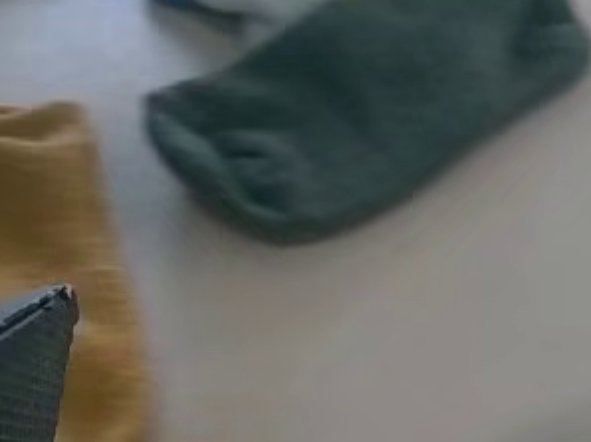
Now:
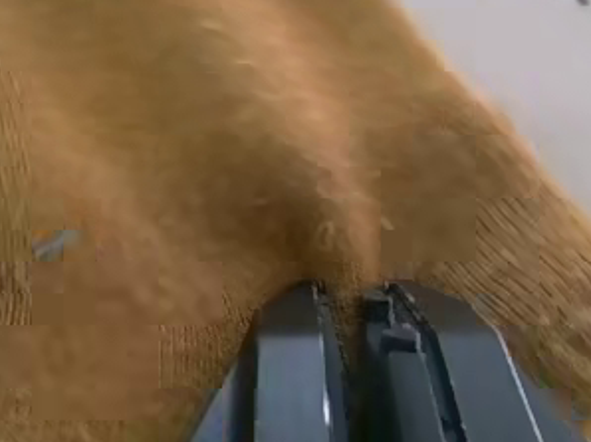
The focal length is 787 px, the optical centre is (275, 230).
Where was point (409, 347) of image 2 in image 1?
on the gripper
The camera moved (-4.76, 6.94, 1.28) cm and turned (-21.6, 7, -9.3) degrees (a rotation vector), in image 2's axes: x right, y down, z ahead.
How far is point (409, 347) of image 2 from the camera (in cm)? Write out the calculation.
In image 1: it moves with the camera, so can't triangulate
Estimated depth ≈ 7.9 cm
